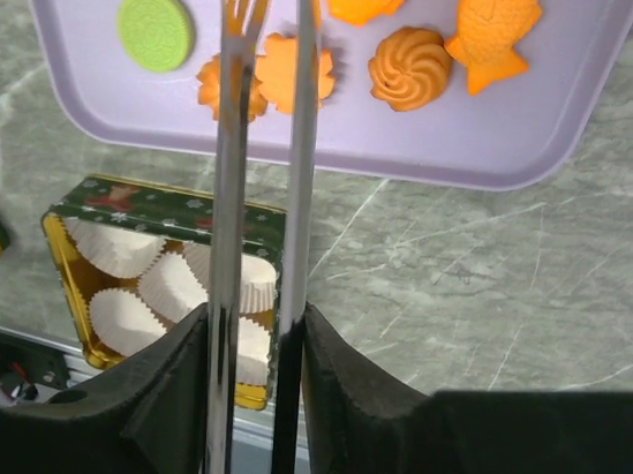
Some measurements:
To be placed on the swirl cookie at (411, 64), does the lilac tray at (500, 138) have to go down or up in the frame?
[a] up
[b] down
a
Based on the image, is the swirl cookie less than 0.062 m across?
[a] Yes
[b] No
a
